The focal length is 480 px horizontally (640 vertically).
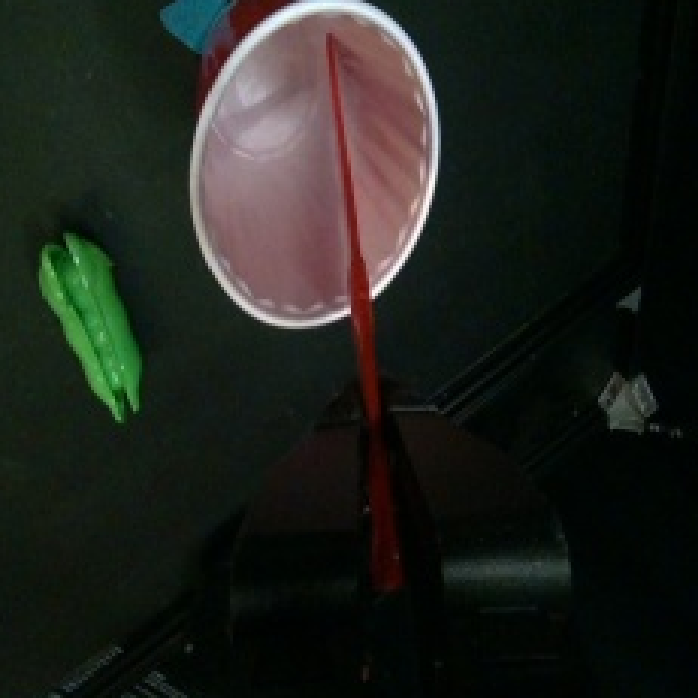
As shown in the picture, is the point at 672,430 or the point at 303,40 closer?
the point at 303,40

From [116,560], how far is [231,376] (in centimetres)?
15.8

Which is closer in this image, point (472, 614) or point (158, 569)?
point (472, 614)

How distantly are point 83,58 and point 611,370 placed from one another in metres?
0.569

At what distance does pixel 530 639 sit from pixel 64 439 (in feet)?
1.075

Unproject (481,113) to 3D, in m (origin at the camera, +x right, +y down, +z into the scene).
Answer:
(0.093, -0.124, 0.329)

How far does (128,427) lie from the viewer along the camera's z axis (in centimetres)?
33.1

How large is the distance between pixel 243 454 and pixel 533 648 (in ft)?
1.113

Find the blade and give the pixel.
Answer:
(361,291)

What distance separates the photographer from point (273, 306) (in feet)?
0.696

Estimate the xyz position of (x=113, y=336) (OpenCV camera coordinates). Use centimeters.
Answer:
(-13.5, -0.5, 27.2)

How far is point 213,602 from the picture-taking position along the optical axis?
42.8cm

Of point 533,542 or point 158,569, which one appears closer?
point 533,542

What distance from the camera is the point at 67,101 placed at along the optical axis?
0.757ft

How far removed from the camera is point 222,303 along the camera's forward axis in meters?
0.316

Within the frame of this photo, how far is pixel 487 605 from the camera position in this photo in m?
0.070

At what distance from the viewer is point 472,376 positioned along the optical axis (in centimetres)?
45.9

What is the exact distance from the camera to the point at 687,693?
17.37 inches
